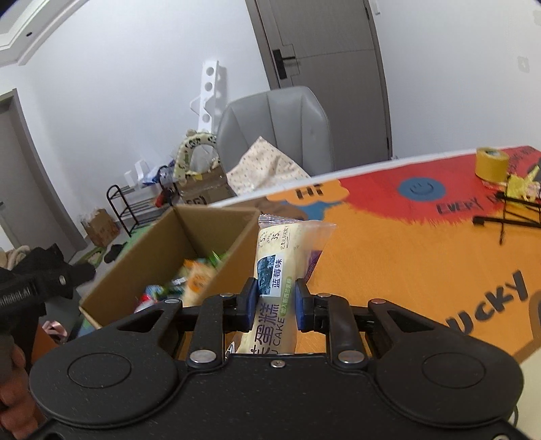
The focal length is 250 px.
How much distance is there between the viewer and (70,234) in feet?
7.02

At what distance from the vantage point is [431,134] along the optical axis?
48.48 inches

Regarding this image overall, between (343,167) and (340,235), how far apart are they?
5.975 ft

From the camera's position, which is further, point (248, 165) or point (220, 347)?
point (248, 165)

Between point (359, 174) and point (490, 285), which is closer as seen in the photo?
point (490, 285)

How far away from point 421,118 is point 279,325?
163.0cm

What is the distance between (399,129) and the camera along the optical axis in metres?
1.68

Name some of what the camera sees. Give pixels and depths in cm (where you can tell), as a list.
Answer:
- cream cake packet (276, 256): 13.3 cm
- yellow tape roll (490, 163): 35.8 cm
- box (163, 250): 34.1 cm
- black wire stand (507, 217)

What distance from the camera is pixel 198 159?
1.68 metres

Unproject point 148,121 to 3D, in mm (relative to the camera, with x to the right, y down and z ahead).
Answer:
(-1062, -831, 1769)

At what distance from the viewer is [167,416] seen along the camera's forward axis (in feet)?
0.12

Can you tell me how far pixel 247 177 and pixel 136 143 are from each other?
4.855 ft

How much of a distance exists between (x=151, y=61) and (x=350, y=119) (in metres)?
1.65

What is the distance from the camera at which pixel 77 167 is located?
1.92 meters

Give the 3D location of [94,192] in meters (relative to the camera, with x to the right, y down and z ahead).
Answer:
(-1.889, -0.309, 2.098)

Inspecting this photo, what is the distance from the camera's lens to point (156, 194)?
2111mm

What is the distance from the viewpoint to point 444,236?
1.018 feet

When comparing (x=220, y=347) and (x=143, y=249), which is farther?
(x=143, y=249)
